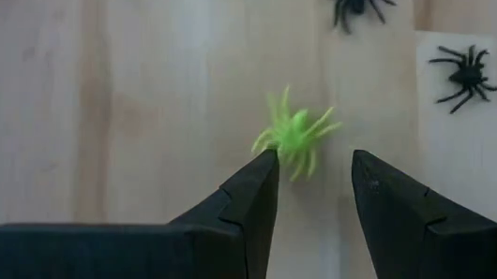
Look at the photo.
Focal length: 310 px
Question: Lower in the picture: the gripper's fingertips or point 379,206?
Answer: Point 379,206

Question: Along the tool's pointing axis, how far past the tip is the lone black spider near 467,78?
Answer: 39 mm

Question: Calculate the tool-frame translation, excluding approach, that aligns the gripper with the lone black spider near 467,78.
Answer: Right: 71 mm / up: 23 mm

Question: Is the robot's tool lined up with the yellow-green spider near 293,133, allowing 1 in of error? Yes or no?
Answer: Yes

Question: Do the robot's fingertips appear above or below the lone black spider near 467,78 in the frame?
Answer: Below

